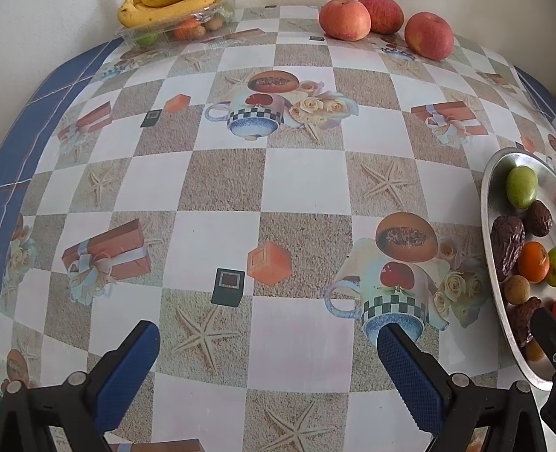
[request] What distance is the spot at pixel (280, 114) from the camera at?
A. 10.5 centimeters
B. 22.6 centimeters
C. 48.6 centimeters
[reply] B.
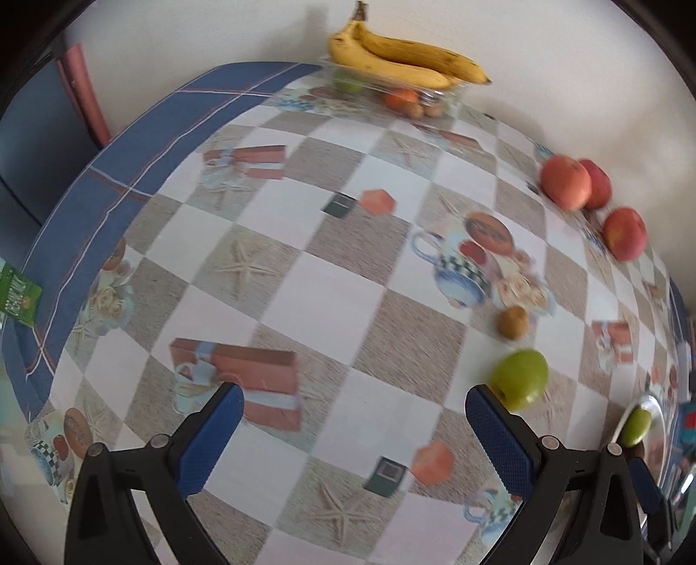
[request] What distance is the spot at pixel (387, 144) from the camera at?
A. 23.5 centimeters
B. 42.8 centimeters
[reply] A.
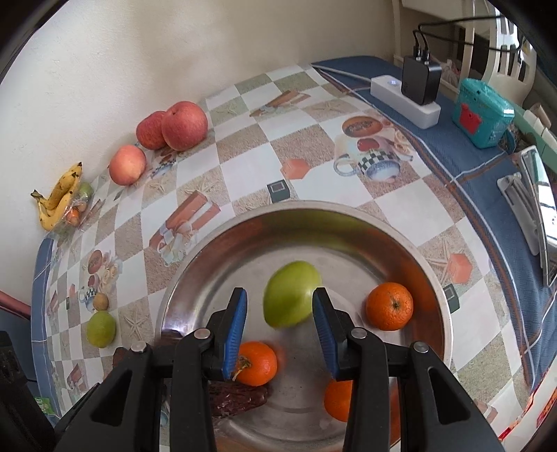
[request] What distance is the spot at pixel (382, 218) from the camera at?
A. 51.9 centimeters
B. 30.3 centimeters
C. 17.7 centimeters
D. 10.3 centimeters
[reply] C.
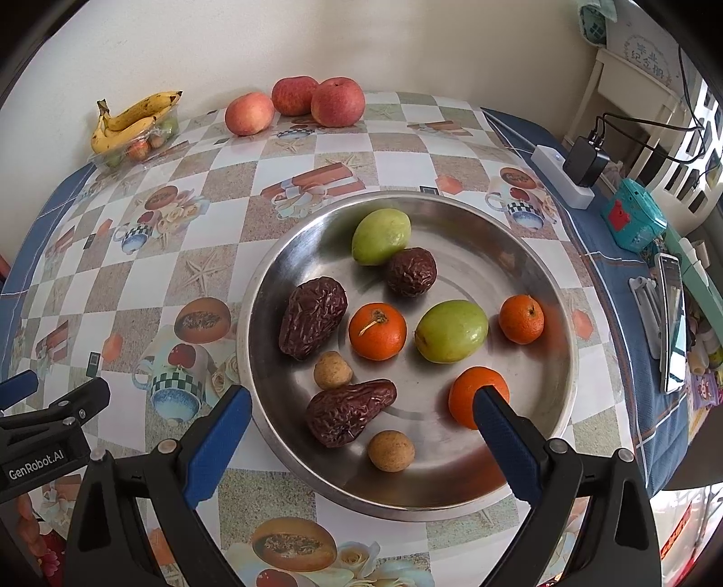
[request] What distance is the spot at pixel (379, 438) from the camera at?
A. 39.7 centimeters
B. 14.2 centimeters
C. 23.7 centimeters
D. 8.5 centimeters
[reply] B.
